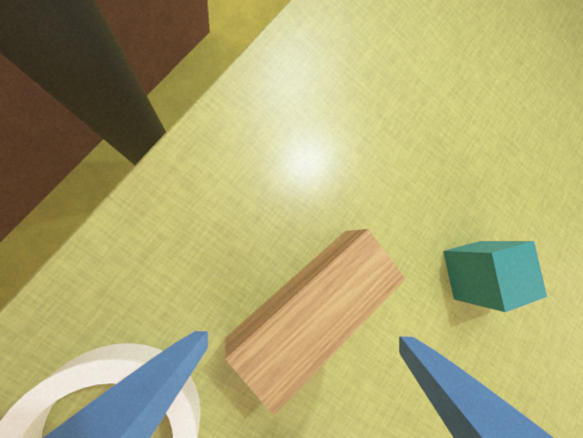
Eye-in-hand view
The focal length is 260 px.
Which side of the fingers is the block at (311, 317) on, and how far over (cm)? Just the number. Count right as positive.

0.6

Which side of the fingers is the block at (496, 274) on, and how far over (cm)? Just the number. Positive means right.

14.2

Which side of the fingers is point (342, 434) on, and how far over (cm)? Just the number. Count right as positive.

3.0

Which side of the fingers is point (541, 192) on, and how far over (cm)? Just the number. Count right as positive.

24.9

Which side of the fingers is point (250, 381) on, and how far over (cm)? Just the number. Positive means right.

-3.0

